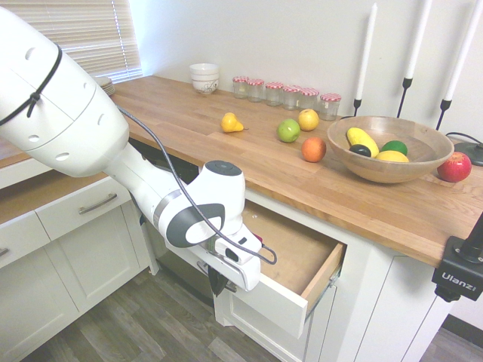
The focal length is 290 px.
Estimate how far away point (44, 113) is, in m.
0.273
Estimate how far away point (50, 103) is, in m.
0.272
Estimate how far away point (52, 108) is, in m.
0.274
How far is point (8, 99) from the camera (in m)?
0.254
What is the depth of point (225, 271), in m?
0.624
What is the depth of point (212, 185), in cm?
49.6
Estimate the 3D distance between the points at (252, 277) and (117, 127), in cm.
38.6
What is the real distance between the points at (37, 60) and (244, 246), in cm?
42.5
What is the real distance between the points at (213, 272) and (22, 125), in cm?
49.7
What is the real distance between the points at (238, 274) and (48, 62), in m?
0.471
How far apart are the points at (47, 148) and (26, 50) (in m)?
0.089
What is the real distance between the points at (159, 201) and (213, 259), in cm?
21.5
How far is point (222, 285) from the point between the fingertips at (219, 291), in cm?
4.2
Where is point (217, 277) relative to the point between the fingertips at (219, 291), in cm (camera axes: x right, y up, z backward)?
0.0, 4.8, 4.1
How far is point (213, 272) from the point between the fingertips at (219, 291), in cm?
6.8
